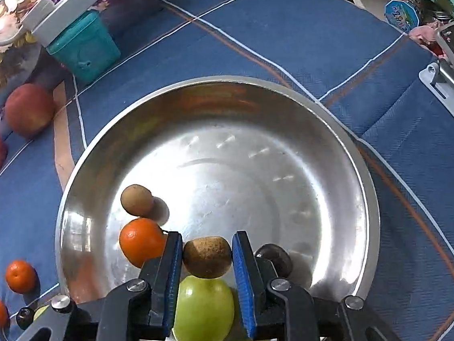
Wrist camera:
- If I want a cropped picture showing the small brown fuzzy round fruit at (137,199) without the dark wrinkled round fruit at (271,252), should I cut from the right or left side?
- right
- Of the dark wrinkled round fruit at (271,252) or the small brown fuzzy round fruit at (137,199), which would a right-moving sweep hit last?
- the dark wrinkled round fruit
